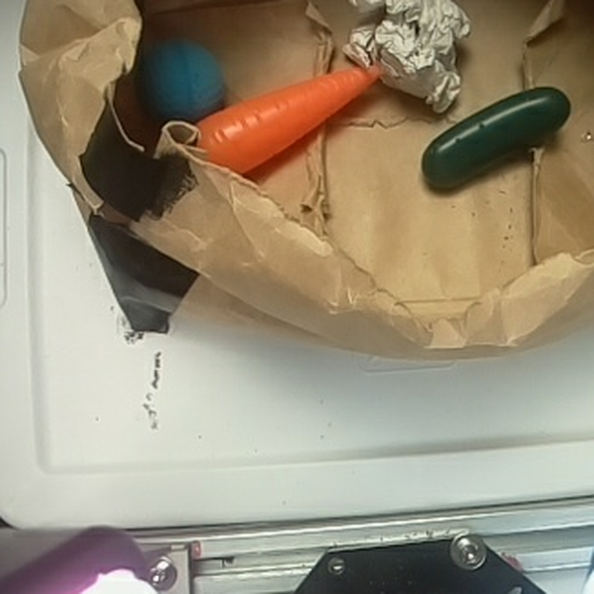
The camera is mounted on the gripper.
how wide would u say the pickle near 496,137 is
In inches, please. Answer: 1.0 inches
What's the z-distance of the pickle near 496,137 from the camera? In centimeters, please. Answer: 26.9 centimeters
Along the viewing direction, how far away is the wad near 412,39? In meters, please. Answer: 0.263 meters
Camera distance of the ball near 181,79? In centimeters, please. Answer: 27.4 centimeters
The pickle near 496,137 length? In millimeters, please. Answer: 72 millimeters
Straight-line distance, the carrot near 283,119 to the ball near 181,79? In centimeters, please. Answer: 5.1 centimeters
